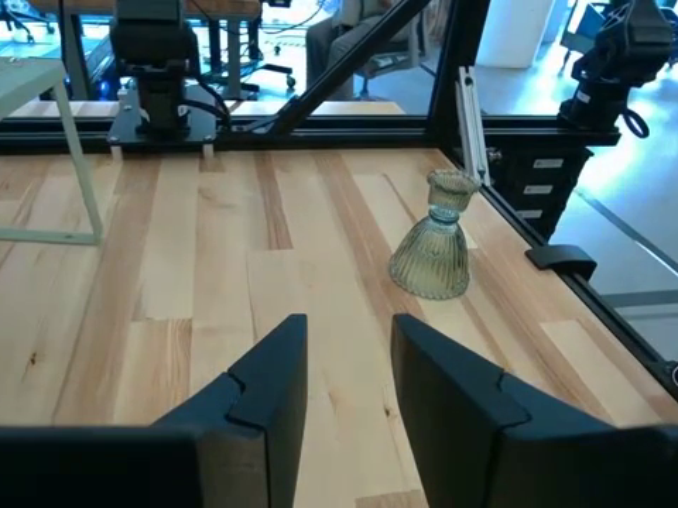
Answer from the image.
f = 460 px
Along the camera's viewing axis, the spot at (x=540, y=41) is 366 cm out.
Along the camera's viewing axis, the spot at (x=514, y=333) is 36 cm out.
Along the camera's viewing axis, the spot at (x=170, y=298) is 35 cm out.
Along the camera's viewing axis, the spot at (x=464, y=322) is 36 cm out.
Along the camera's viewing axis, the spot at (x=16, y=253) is 38 cm out.
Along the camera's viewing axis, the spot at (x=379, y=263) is 42 cm out.
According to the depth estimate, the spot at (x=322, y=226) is 46 cm from the camera.
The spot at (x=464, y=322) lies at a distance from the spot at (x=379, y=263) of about 9 cm.
